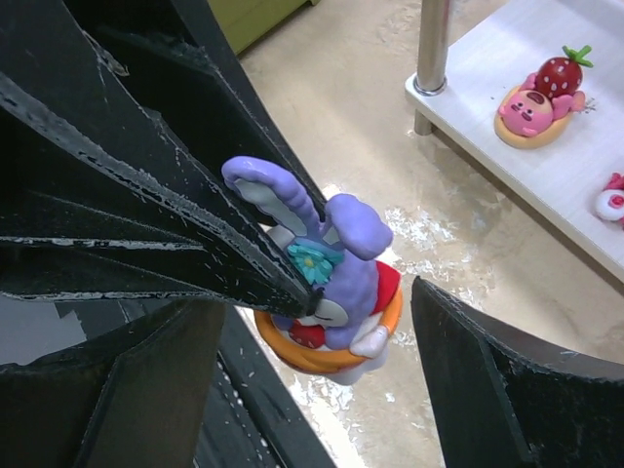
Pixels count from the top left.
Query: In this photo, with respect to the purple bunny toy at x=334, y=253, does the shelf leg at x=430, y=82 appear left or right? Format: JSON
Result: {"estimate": "right"}
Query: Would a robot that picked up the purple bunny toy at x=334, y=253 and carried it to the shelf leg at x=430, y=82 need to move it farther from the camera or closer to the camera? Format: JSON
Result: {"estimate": "farther"}
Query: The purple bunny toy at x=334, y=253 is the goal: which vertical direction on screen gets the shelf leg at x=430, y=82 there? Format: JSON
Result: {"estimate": "down"}
